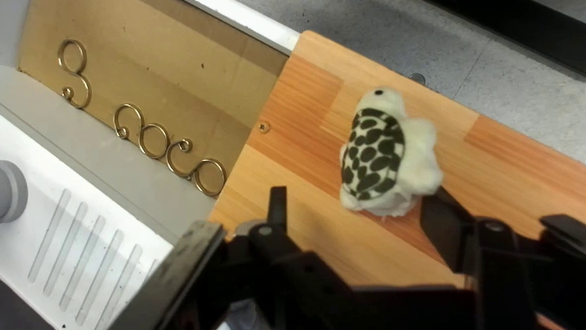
1. The point at 71,63 is how far from the camera? A rough figure will do.
39 centimeters
2. Depth check: is the point at 565,68 in front of the point at 166,180 from the camera's point of view? (Y/N)
N
3. What's farther from the viewpoint: the point at 466,75 or the point at 547,203?
the point at 466,75
